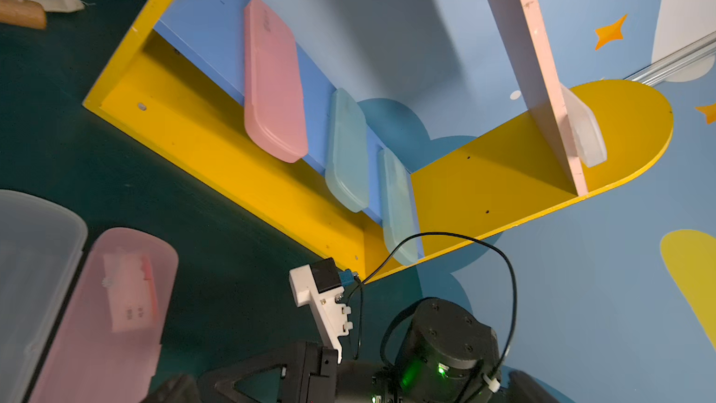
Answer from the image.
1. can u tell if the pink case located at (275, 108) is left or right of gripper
Left
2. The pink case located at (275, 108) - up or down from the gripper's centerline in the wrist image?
Up
